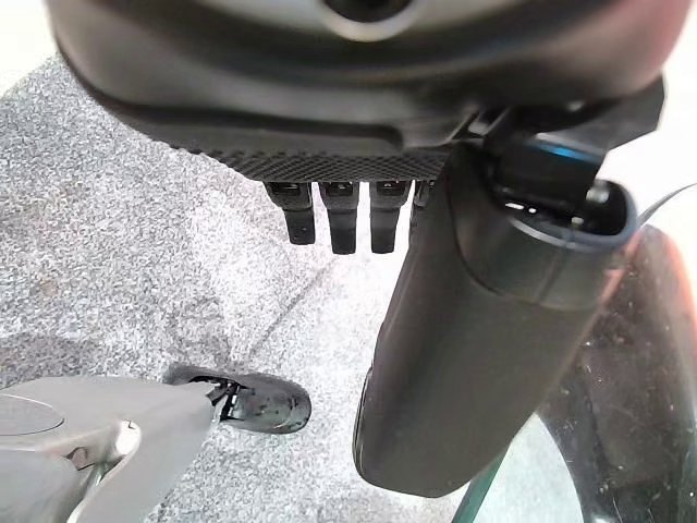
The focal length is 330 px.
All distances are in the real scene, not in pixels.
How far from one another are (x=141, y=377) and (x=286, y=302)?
0.20m

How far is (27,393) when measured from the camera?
0.574 feet

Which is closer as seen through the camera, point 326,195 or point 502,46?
point 502,46

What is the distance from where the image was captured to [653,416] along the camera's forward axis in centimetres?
21.7

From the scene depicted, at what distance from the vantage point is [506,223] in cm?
4.8

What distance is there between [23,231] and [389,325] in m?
0.55

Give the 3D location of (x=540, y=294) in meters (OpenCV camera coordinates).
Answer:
(0.028, 0.003, 0.052)

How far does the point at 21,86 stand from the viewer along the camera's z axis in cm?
45.4

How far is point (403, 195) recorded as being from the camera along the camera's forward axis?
0.14 m

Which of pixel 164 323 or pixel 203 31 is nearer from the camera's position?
pixel 203 31

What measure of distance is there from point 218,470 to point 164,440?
253mm

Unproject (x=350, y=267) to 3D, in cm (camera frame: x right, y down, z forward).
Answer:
(-2.2, -1.3, 53.3)

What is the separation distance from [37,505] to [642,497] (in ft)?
1.02

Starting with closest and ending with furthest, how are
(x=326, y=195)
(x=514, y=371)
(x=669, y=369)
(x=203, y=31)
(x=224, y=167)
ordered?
(x=203, y=31), (x=514, y=371), (x=326, y=195), (x=669, y=369), (x=224, y=167)

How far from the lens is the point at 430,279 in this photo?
59 millimetres

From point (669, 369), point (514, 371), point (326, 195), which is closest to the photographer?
point (514, 371)

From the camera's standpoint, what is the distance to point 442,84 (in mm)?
47

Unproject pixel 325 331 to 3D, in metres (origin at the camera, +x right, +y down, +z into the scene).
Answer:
(-0.058, 0.084, 0.495)

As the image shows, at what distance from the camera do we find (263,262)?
49.3 cm

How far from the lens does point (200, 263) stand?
0.47m

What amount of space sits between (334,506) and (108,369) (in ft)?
1.10

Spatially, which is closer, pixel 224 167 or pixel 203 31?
pixel 203 31

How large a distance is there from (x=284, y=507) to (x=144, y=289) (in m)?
0.34
